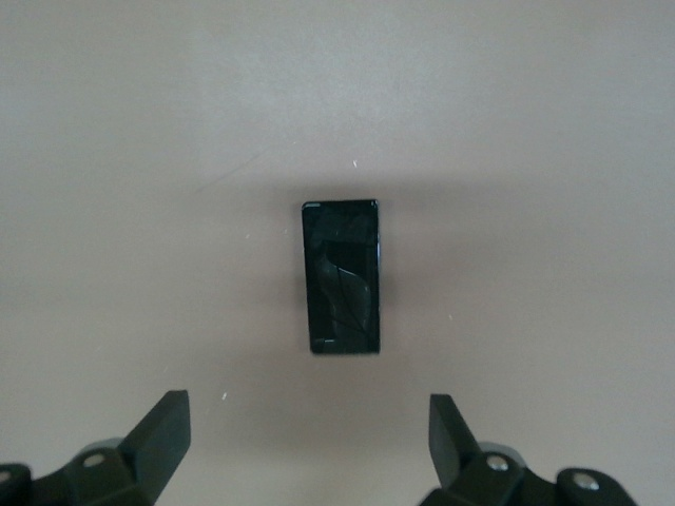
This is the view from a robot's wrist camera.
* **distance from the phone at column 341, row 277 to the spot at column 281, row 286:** 2.4 inches
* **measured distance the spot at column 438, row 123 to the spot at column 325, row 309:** 8.0 inches
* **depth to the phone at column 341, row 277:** 15.5 inches
